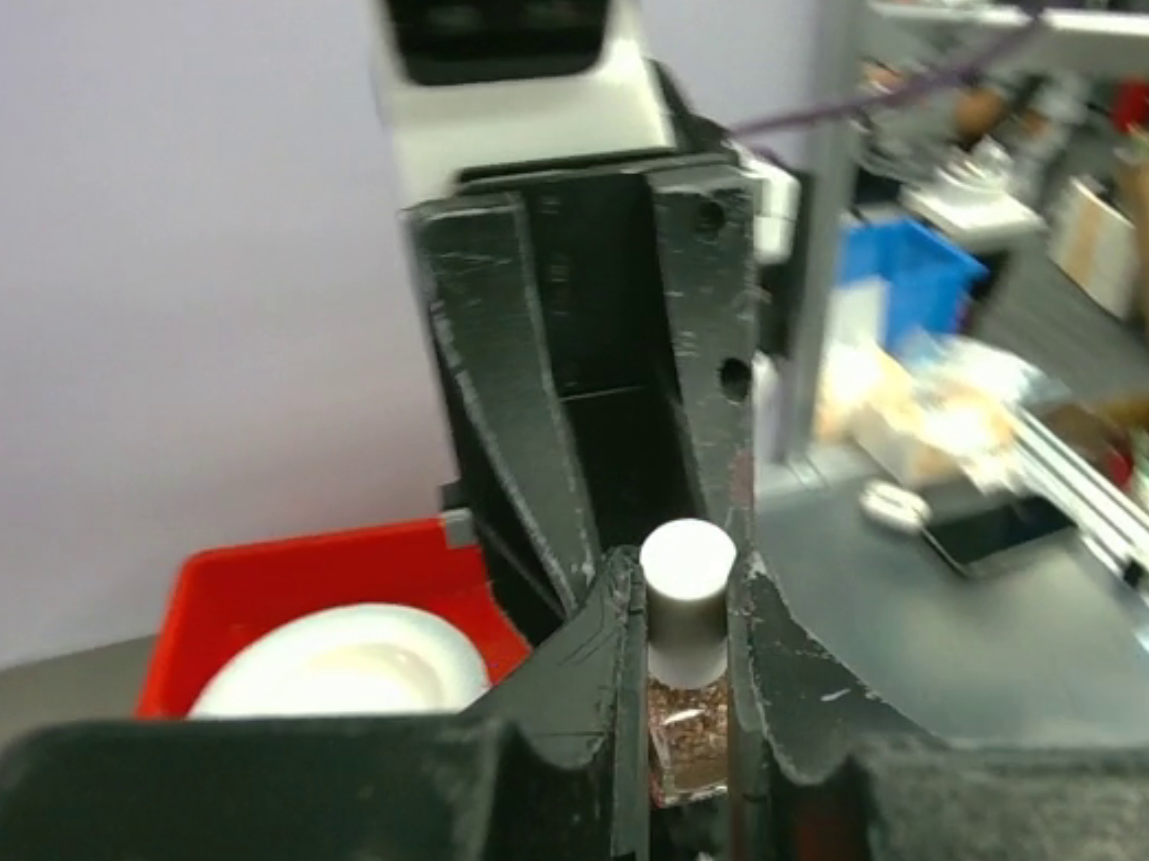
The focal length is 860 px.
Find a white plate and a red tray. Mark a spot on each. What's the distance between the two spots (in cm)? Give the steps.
White plate: at (370, 655), depth ≈ 65.6 cm
Red tray: at (238, 594), depth ≈ 70.2 cm
Gap across the image ≈ 13.2 cm
Depth gap = 70.2 - 65.6 = 4.6 cm
Straight-line distance = sqrt(gap across the image^2 + depth gap^2) = sqrt(13.2^2 + 4.6^2) = 14.0 cm
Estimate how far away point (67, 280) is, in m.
0.58
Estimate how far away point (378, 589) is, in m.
0.73
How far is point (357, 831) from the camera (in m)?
0.03
